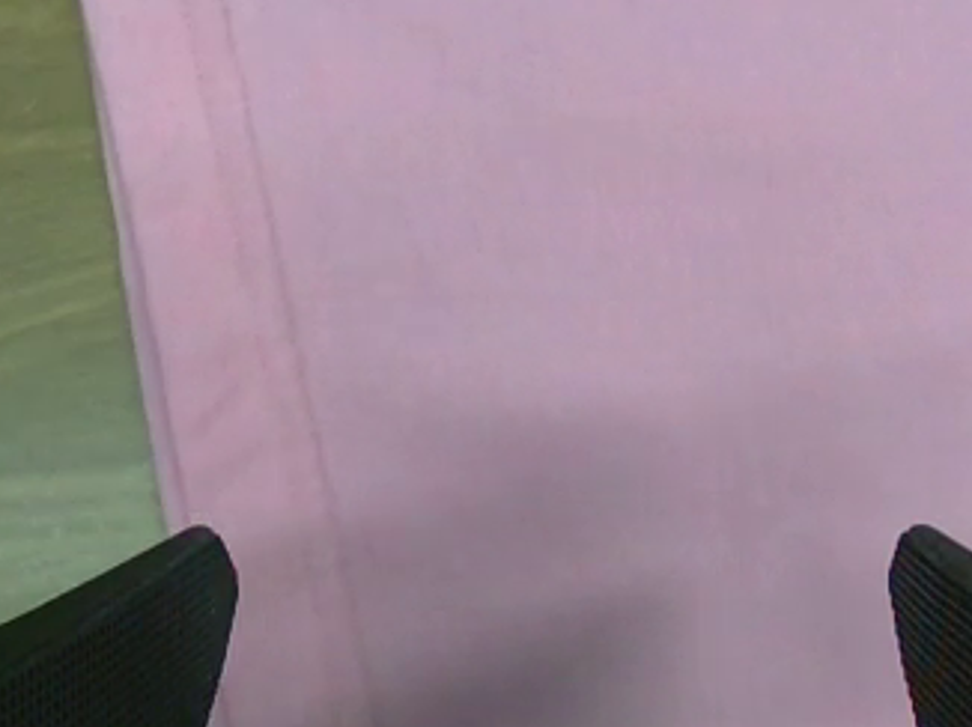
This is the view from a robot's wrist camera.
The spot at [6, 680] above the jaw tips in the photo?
No
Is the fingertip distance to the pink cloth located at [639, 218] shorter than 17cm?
Yes
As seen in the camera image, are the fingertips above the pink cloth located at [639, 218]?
No
